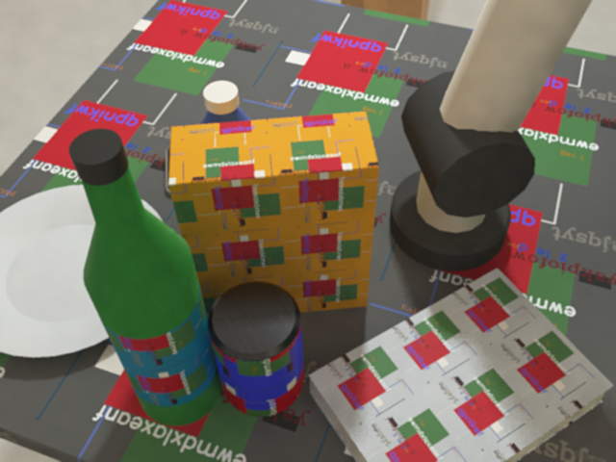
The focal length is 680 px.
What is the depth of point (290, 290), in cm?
63.6
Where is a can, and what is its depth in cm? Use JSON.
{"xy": [258, 346], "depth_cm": 52.0}
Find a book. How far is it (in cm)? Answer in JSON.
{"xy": [459, 382], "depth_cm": 58.4}
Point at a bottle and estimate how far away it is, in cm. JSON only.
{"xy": [144, 289], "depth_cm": 44.7}
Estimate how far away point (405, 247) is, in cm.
70.1
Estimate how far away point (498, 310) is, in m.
0.630
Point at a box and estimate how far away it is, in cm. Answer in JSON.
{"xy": [279, 205], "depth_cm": 54.3}
